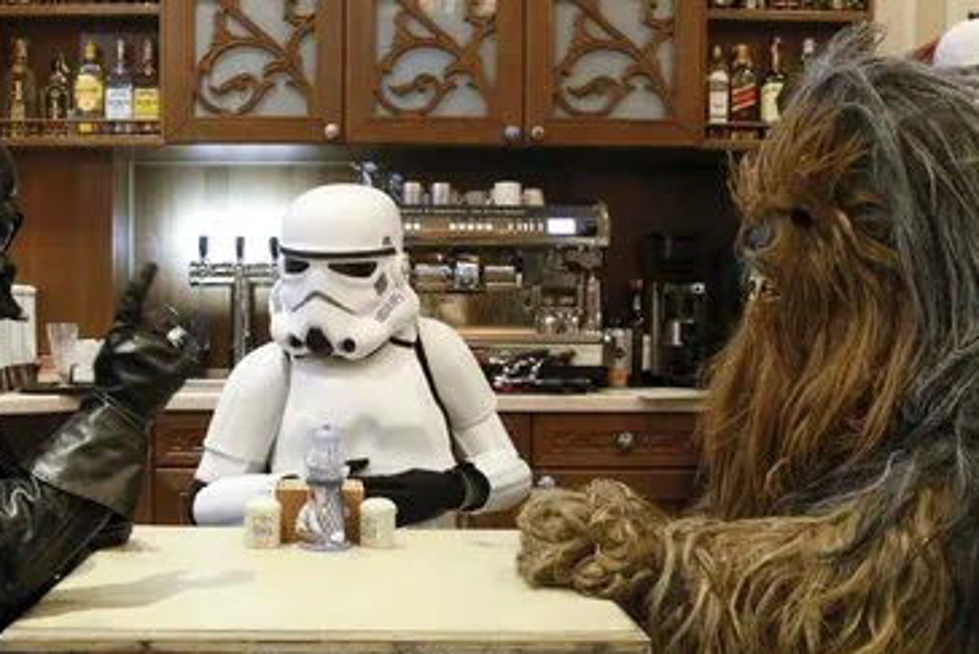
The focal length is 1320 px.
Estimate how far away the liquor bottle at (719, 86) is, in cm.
394.3
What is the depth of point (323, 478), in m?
1.895
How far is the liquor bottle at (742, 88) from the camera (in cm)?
397.5
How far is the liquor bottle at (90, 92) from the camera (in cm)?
394.9
